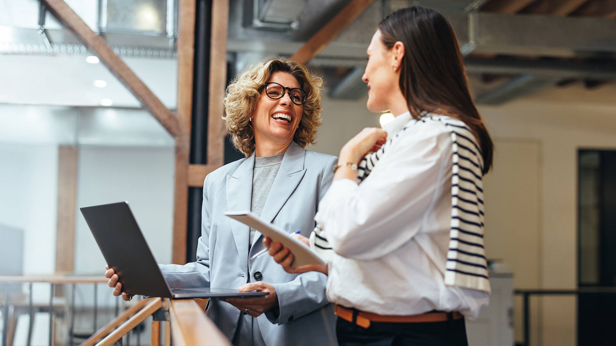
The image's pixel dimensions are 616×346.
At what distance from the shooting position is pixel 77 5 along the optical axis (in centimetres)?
445

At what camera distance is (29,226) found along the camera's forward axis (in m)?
5.63

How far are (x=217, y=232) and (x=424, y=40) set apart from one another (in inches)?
36.7

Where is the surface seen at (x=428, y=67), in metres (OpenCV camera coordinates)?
(0.24, -0.21, 1.20)

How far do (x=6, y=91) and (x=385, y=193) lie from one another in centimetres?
548

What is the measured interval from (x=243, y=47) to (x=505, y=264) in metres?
3.78

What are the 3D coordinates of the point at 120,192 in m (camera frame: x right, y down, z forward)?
(-1.86, 0.19, 5.86)

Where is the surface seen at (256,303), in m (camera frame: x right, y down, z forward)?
(-0.14, 0.35, 1.57)

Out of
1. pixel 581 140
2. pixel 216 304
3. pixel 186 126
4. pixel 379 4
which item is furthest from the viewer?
pixel 581 140

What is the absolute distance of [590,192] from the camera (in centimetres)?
745

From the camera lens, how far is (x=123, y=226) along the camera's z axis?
1.43m

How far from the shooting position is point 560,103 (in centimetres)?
741

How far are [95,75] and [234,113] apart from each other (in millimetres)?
4211

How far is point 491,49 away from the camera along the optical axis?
184 inches

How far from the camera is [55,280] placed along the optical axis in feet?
11.4

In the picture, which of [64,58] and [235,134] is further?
[64,58]

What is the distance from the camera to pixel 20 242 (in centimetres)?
560

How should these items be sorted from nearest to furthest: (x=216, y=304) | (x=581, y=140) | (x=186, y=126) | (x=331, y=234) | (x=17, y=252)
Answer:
(x=331, y=234), (x=216, y=304), (x=186, y=126), (x=17, y=252), (x=581, y=140)

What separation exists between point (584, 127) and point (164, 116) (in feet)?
19.1

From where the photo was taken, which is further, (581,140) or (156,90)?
(581,140)

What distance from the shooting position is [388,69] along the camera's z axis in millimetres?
1256

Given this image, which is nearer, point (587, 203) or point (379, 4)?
point (379, 4)

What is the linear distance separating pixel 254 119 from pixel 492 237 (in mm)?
5831
